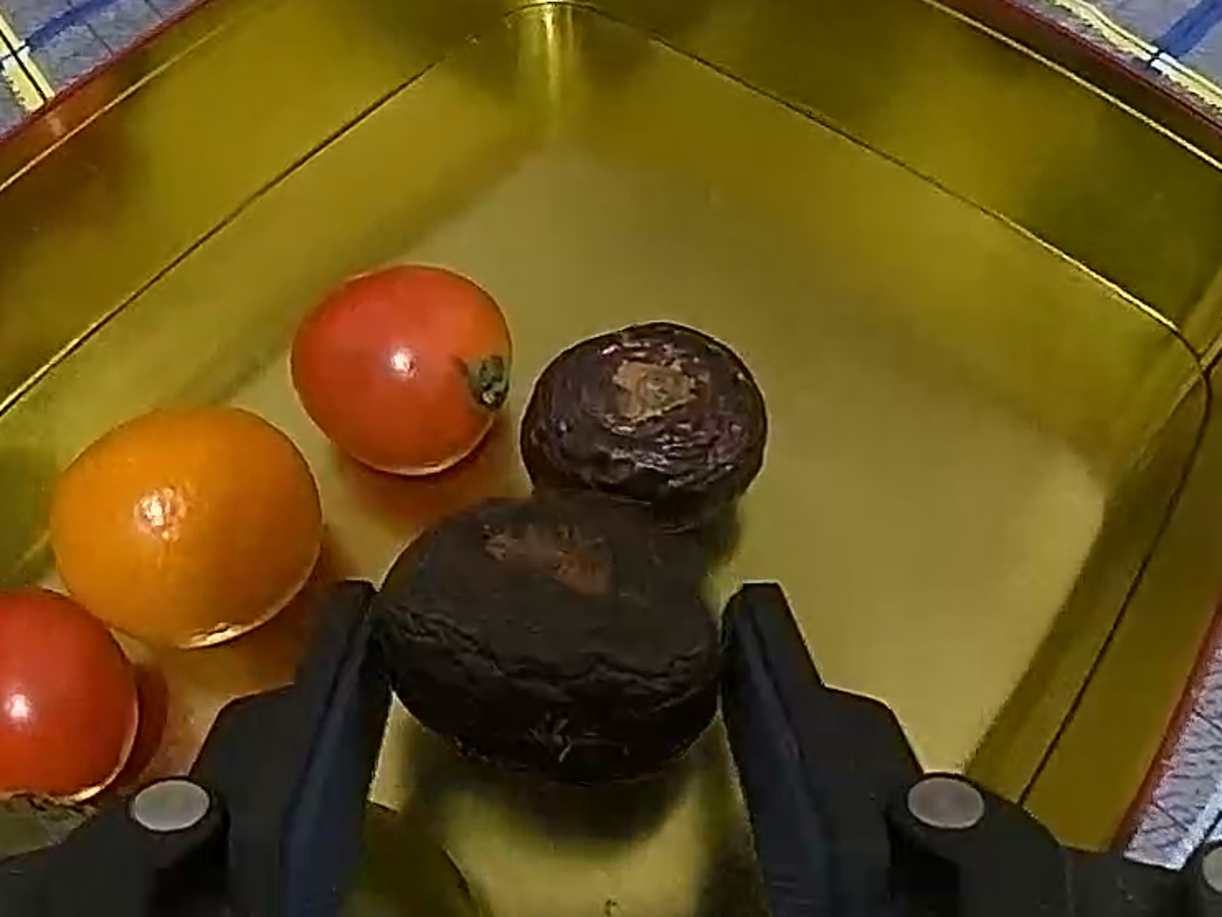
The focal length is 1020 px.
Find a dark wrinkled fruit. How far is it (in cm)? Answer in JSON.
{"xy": [544, 633], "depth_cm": 10.0}
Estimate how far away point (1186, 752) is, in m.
0.126
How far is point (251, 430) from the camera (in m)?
0.137
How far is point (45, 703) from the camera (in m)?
0.116
